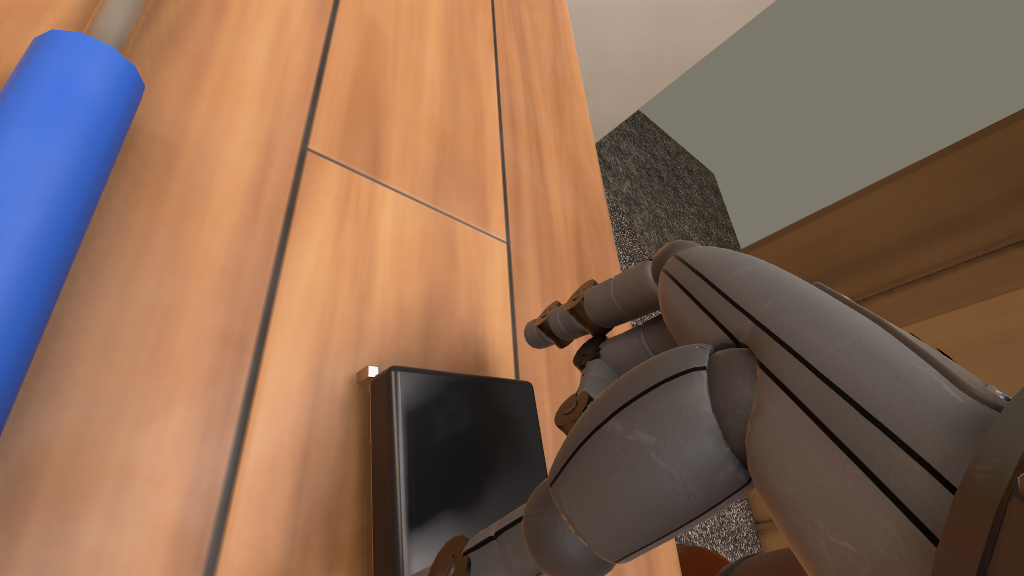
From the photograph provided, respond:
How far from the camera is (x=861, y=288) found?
1.75 meters

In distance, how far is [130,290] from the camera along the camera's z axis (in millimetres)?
128

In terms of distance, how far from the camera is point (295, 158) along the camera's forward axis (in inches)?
7.11

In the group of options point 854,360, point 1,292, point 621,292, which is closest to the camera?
point 854,360

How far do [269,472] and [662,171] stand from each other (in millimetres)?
2819

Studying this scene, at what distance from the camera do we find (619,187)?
2.25 m

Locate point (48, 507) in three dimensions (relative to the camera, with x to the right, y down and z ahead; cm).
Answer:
(-9.4, 4.5, 10.2)

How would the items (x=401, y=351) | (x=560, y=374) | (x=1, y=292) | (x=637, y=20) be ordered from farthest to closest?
(x=637, y=20) → (x=560, y=374) → (x=401, y=351) → (x=1, y=292)

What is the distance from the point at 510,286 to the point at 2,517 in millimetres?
172

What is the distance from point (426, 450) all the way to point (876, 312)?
1989 mm

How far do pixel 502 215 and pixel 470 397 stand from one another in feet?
0.38

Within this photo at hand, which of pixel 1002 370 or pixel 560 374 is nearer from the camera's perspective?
pixel 560 374

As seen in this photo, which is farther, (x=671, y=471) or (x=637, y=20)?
(x=637, y=20)

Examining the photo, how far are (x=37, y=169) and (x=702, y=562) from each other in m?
0.76

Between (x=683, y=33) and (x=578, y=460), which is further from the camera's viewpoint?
(x=683, y=33)

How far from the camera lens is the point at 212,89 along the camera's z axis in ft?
0.56

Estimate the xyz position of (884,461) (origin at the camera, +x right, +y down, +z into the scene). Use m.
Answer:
(0.040, 0.019, 0.054)

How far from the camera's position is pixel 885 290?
5.488ft

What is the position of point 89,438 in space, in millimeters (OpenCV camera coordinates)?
(-93, 33, 111)

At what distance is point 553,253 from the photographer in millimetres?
267

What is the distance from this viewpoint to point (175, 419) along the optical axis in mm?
123

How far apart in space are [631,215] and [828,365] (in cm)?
221.5

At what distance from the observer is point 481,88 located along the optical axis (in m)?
0.29
